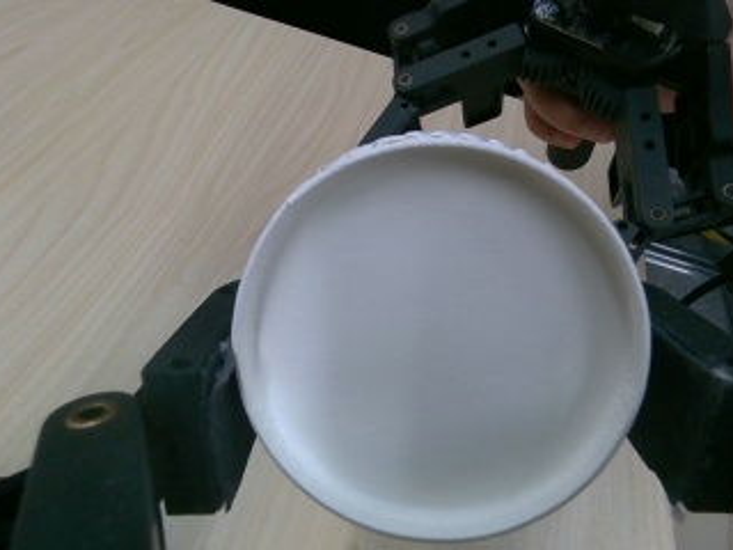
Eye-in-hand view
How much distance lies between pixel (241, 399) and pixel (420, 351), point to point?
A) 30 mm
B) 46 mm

A

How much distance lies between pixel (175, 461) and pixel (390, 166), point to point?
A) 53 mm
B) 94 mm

A

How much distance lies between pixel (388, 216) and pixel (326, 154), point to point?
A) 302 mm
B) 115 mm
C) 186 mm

A

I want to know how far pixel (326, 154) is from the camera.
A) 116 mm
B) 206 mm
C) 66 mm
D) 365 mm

D

